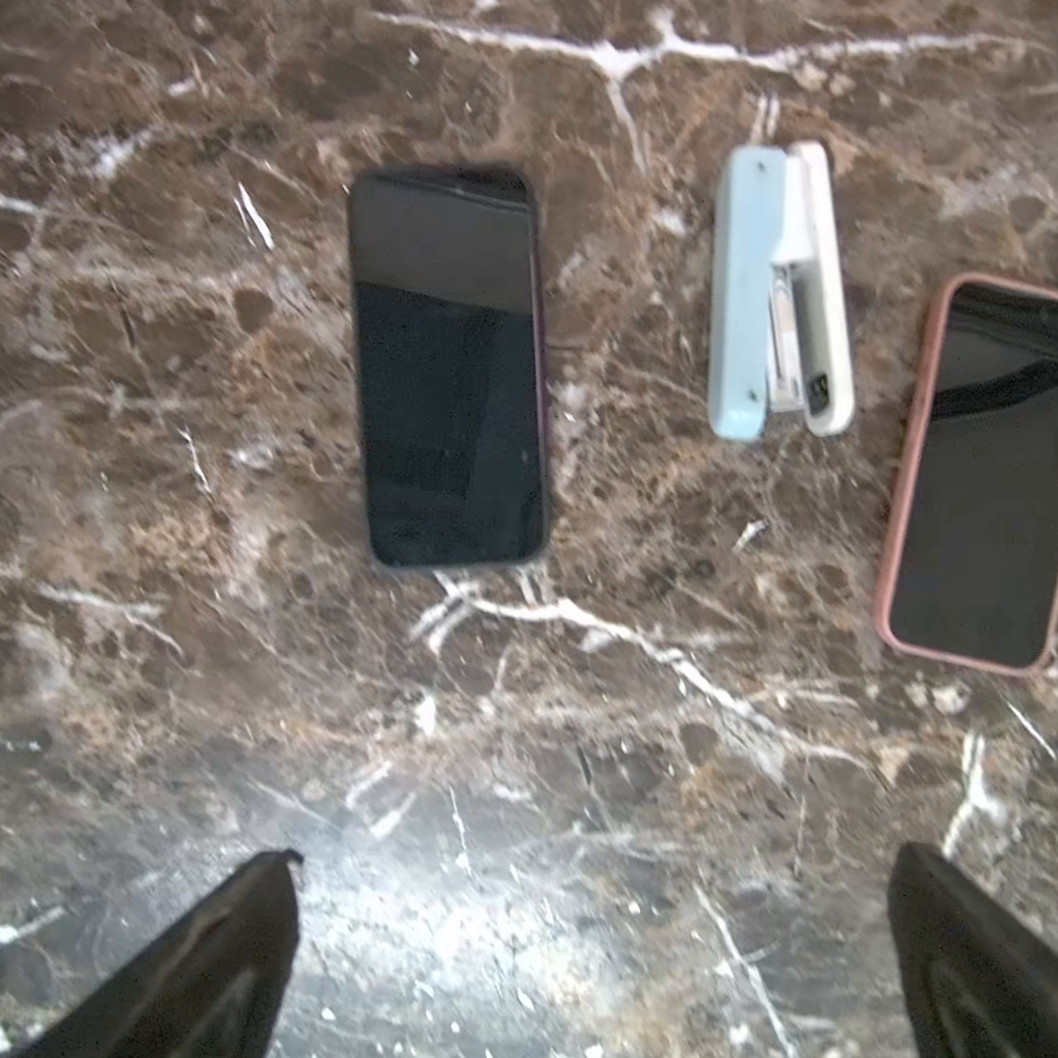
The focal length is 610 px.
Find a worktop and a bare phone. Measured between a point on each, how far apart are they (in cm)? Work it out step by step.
Worktop: pixel (103, 375), depth ≈ 24.2 cm
Bare phone: pixel (450, 366), depth ≈ 24.1 cm
Offset in the image plane ≈ 13.9 cm
Depth offset = 24.2 - 24.1 = 0.1 cm
Total distance = √(offset in the image plane² + depth offset²) = √(13.9² + 0.1²) = 13.9 cm
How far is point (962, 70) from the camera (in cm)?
26.2
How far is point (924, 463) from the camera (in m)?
0.251
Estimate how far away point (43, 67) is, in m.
0.241
